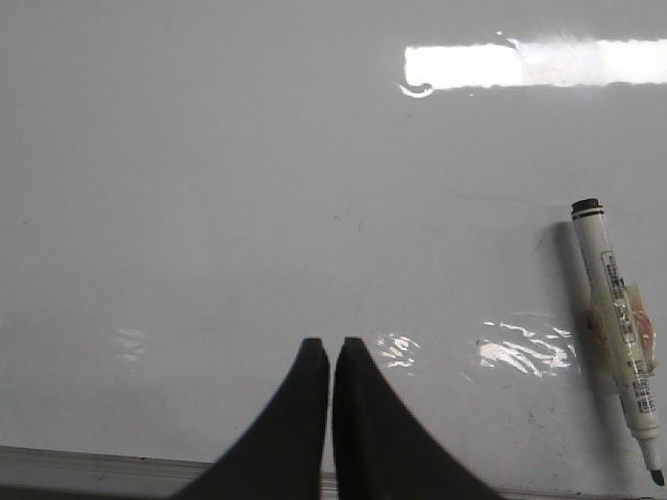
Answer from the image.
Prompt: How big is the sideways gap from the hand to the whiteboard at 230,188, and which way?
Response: 0.056 m left

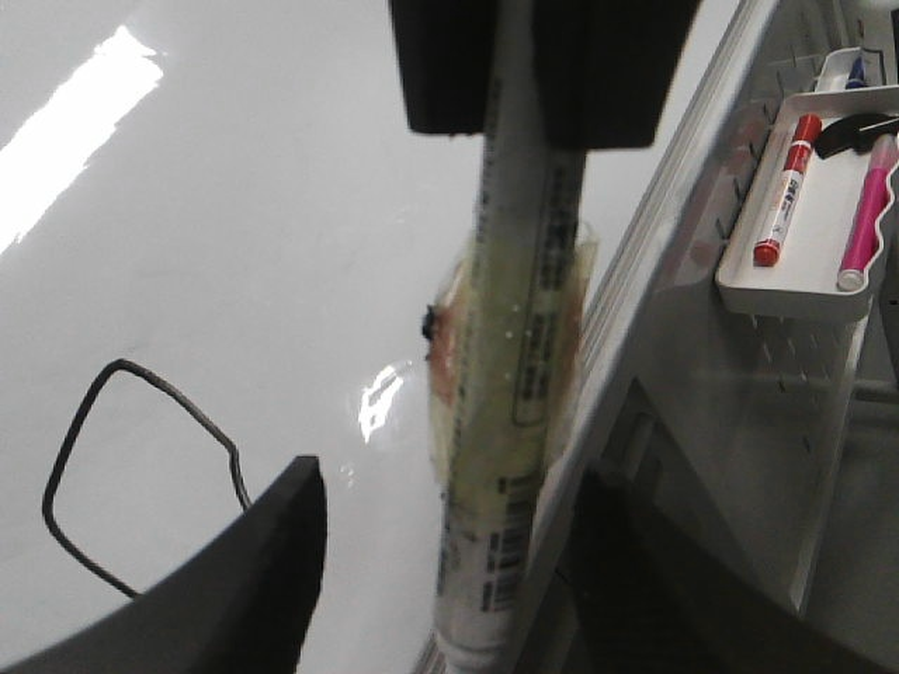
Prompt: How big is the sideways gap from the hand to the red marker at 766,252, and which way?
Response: 0.211 m right

